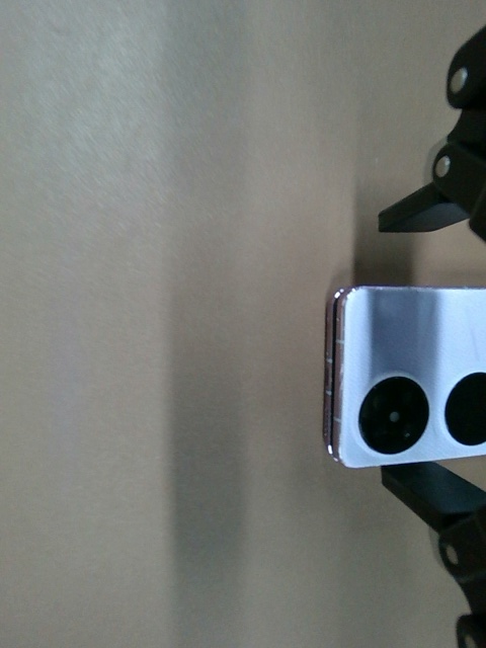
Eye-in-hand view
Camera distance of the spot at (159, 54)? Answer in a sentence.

Measured from the camera, the spot at (159, 54) is 13.8 cm away.

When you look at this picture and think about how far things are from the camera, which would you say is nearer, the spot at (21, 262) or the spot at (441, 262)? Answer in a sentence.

Of the spot at (21, 262) and the spot at (441, 262), the camera is closer to the spot at (21, 262).

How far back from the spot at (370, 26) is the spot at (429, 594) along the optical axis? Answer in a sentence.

Taking the spot at (370, 26) as the reference, the spot at (429, 594) is farther away by 2.7 cm.

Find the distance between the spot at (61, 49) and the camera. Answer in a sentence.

The image puts the spot at (61, 49) at a depth of 13.2 cm.

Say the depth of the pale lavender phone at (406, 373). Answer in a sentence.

The depth at the pale lavender phone at (406, 373) is 15.1 cm.

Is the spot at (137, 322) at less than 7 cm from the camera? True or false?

False

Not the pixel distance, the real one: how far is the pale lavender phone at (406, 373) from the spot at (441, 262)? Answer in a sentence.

Measured point to point, the pale lavender phone at (406, 373) and the spot at (441, 262) are 5.5 cm apart.

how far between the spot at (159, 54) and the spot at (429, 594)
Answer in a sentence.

The segment joining the spot at (159, 54) and the spot at (429, 594) has a length of 25.5 cm.

